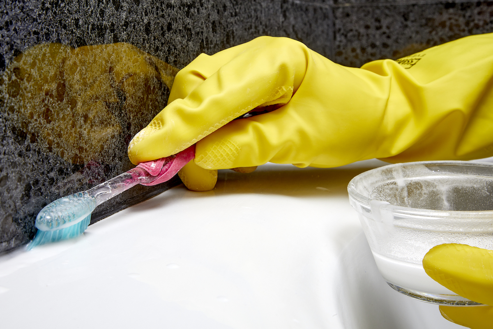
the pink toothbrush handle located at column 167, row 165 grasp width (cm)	1.1
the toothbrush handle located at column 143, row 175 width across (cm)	1.2
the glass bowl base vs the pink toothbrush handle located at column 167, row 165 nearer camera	glass bowl base
